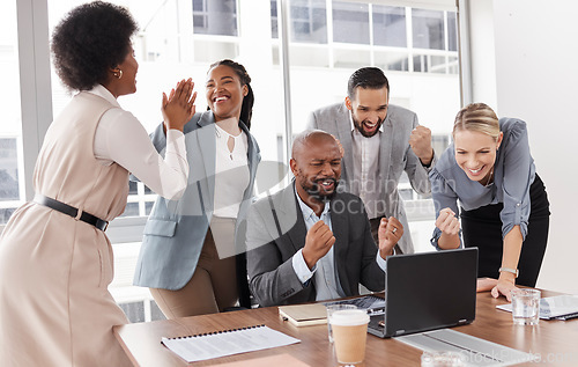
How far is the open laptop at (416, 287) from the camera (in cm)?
135.2
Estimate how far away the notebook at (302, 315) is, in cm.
152.7
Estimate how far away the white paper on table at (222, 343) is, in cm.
132.2
